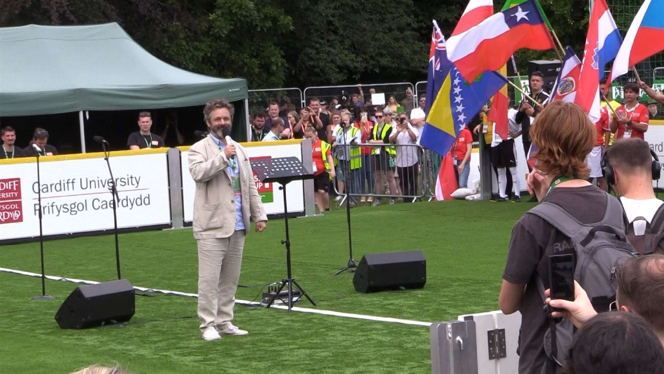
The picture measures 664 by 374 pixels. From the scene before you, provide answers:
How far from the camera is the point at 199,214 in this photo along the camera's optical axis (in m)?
8.81

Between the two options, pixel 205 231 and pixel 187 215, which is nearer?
pixel 205 231

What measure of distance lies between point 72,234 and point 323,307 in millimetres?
7617

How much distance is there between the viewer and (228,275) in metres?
9.00

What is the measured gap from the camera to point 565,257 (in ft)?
11.8

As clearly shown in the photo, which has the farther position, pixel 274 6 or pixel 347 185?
pixel 274 6

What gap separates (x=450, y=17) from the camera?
144ft

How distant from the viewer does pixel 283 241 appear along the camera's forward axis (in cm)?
975

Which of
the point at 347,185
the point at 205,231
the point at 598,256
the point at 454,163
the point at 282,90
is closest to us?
the point at 598,256

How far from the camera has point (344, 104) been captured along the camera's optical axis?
90.5 ft

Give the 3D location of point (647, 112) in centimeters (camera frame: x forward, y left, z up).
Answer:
(1684, -522, 123)

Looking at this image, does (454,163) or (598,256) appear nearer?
(598,256)

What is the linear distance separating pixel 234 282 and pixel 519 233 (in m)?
5.34

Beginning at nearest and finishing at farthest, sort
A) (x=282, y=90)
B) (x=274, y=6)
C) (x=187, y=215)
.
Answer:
(x=187, y=215), (x=282, y=90), (x=274, y=6)

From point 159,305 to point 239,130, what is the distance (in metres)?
13.1

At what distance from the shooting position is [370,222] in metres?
17.7

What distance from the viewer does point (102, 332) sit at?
31.2 ft

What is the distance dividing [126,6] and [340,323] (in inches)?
1046

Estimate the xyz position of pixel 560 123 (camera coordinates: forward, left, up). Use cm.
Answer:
(407, -92, 26)

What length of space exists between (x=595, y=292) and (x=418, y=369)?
3.86m

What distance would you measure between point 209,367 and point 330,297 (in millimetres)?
3140

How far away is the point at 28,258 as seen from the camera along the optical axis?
48.6 ft

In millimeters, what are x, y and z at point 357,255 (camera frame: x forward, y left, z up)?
(14016, -355, -941)
